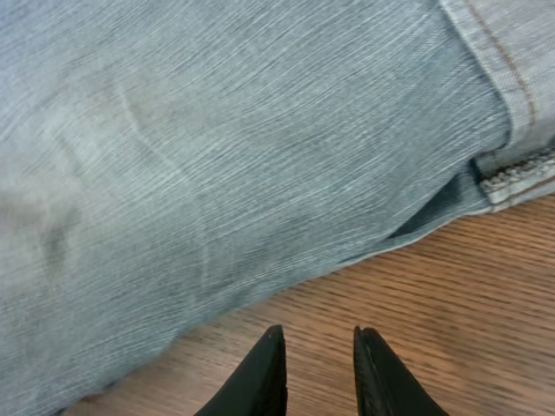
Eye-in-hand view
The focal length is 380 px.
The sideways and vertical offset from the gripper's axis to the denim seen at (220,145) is 4.6 cm to the left and 2.9 cm up.
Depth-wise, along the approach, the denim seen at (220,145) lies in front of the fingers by 8.3 cm.
